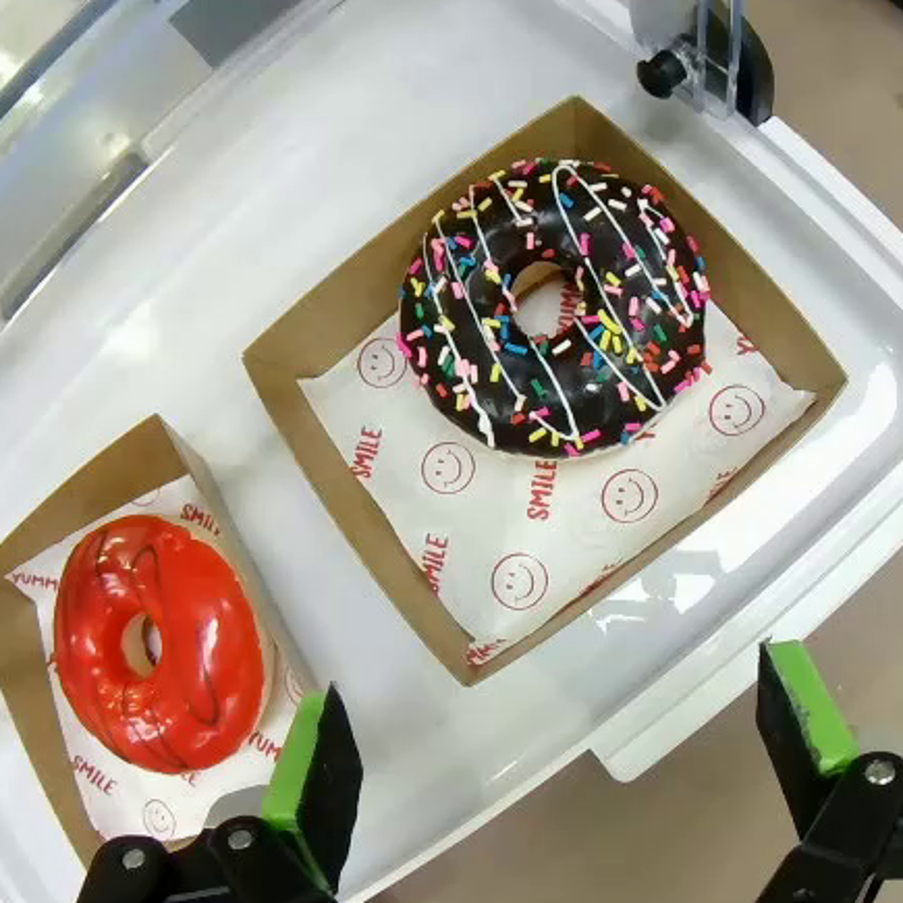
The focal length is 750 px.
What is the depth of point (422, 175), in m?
0.262
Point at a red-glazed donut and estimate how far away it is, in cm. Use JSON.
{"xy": [175, 721], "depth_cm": 21.3}
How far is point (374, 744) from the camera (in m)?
0.235
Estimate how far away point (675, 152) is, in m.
0.240
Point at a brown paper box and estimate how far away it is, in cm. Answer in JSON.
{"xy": [146, 457], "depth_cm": 24.3}
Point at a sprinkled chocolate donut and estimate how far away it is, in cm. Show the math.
Position in the image: (576, 391)
Edges: (436, 405), (670, 215)
Size in the image = √((670 - 436)² + (405 - 215)²) = 301 px
True size ≈ 9.0 cm
Depth = focal length × true size / size in the image = 750 × 9.0 / 301 = 22.4 cm
